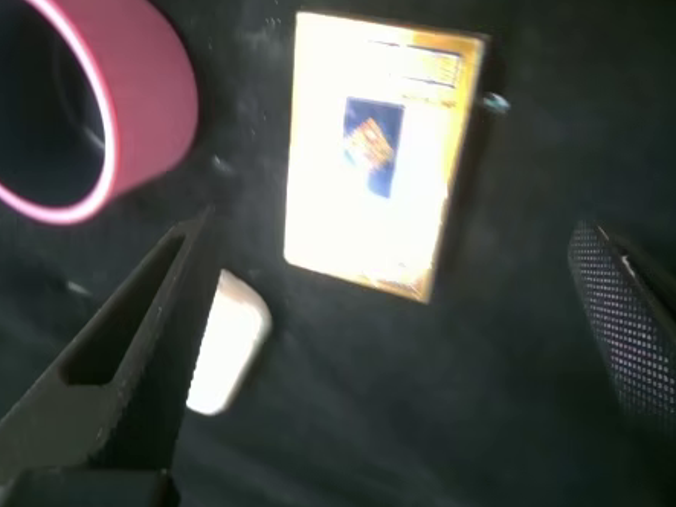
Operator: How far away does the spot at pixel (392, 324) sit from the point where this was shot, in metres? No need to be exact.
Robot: 0.22 m.
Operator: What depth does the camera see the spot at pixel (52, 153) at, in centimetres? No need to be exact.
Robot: 22 cm.
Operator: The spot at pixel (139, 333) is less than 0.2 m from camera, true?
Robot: Yep.
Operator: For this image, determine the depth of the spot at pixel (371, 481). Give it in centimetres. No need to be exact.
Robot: 28 cm.
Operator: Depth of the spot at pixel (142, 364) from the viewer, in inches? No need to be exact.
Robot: 3 in.
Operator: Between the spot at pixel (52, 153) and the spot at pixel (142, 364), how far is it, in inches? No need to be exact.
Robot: 7 in.
